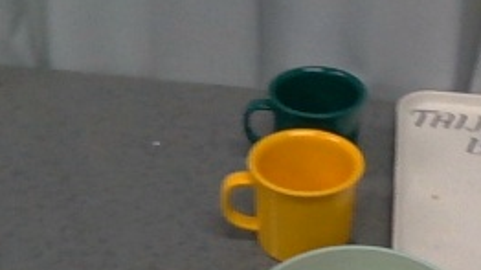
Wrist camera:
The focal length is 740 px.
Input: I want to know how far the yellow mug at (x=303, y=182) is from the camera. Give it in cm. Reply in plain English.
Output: The z-distance from the camera to the yellow mug at (x=303, y=182) is 51.8 cm.
